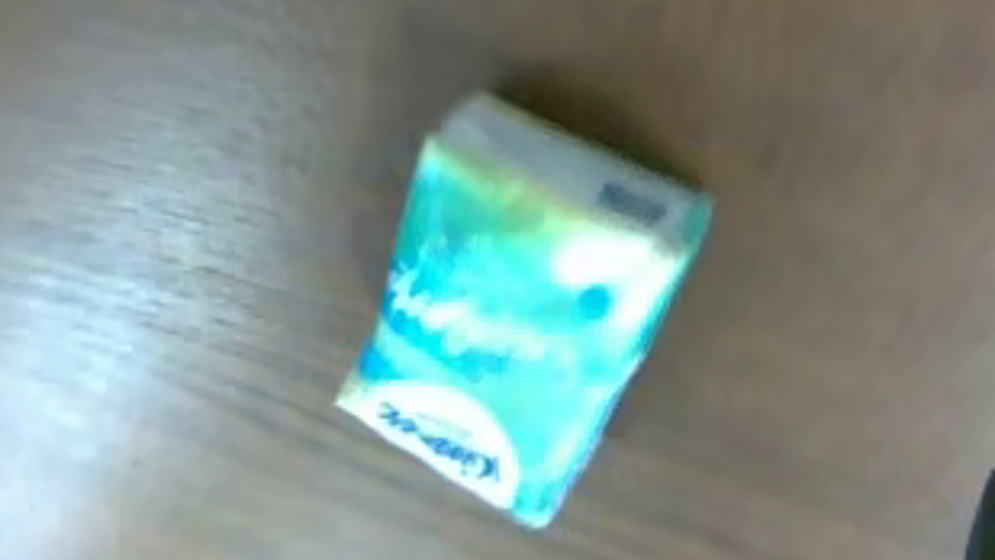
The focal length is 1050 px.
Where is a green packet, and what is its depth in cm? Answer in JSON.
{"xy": [552, 236], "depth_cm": 18.3}
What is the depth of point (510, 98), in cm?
20.9
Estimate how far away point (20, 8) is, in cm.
26.2
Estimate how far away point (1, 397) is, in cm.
32.8
